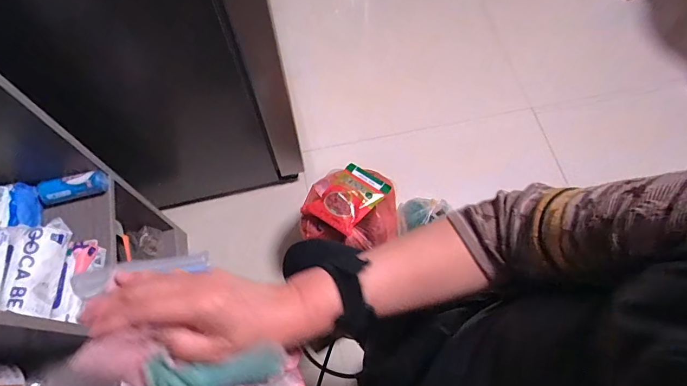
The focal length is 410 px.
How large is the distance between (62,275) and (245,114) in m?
0.569

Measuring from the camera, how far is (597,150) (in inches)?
57.26

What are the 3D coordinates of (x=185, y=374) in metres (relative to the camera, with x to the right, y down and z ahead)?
(-0.107, 0.123, 0.277)

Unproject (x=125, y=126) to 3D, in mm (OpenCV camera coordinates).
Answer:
(-552, -168, 1047)

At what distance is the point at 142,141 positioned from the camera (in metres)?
1.079

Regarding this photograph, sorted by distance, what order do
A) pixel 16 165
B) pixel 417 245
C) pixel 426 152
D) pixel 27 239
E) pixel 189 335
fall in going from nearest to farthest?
pixel 189 335 → pixel 417 245 → pixel 27 239 → pixel 16 165 → pixel 426 152

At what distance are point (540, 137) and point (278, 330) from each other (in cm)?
138.8

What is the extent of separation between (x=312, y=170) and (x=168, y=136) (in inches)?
16.49

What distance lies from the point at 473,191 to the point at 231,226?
0.912 m

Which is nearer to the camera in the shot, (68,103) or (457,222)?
(457,222)

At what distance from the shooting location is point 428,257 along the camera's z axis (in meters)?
0.347

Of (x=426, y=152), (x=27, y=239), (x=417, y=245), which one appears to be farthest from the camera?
(x=426, y=152)

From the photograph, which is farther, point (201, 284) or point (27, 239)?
point (27, 239)

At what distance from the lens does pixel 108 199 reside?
0.804 m

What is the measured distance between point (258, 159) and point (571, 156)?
1.112 metres

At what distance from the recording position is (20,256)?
60.8 cm

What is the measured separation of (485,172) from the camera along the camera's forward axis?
1533mm

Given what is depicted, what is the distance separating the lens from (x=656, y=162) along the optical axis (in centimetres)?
146.9

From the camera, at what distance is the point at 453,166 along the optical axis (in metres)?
1.499

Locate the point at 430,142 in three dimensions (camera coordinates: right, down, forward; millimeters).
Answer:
(301, -175, 1418)

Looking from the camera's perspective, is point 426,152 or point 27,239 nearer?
point 27,239

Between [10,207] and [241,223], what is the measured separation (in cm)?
62.2

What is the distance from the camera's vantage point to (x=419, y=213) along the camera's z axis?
42.25 inches
